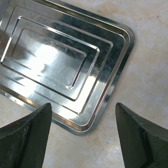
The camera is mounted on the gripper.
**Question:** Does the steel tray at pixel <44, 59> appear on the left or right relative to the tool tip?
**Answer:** left

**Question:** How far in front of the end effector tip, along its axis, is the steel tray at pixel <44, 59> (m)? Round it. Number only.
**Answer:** 0.20

